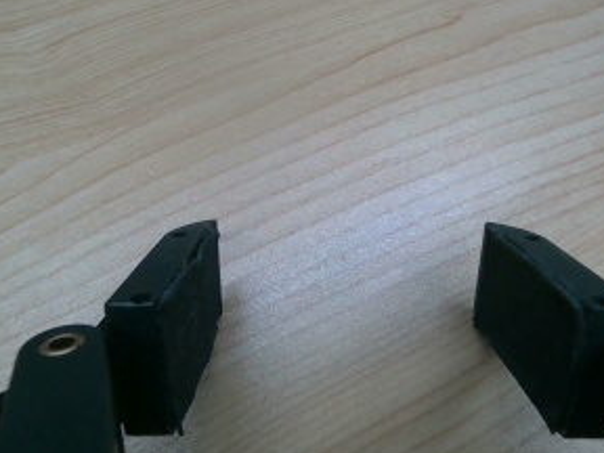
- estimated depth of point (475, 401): 0.097 m
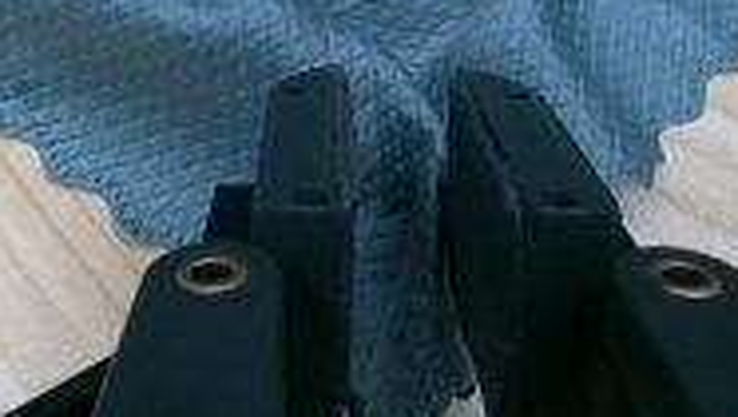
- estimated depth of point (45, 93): 0.114 m
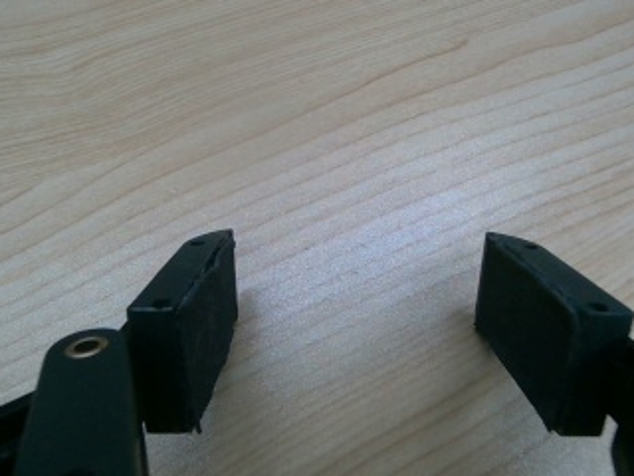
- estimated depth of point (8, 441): 0.061 m
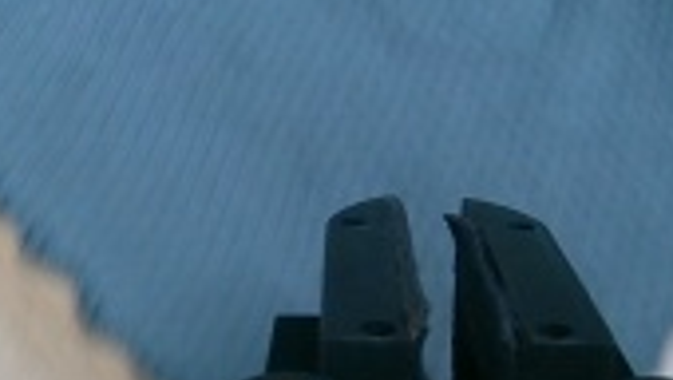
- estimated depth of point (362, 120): 0.142 m
